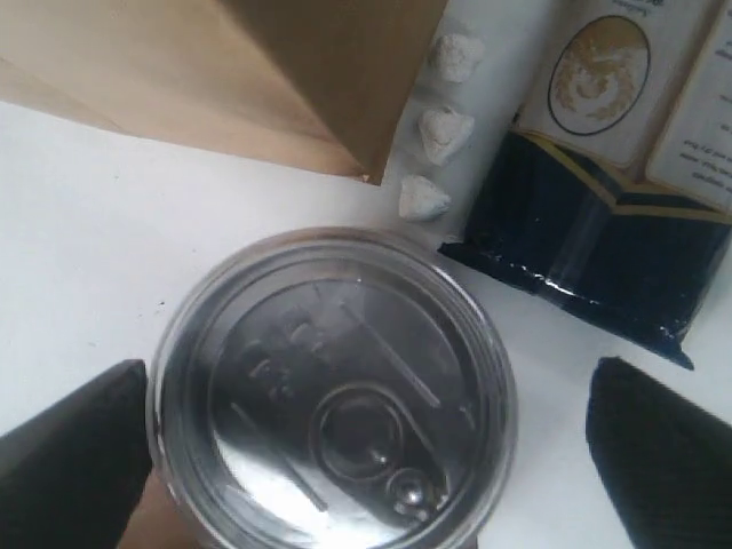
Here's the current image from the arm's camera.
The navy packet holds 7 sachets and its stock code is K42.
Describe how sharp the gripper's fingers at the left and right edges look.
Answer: The dark fingers at the edges look blurry and out of focus.
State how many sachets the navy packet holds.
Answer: The navy packet holds 7 sachets.
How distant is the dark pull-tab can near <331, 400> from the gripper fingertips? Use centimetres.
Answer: 0.9
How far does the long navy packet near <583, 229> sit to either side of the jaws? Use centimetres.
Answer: right 7.7
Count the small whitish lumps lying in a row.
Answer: There are three small whitish lumps.
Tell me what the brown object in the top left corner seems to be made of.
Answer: It seems to be made of brown paper or thin card.
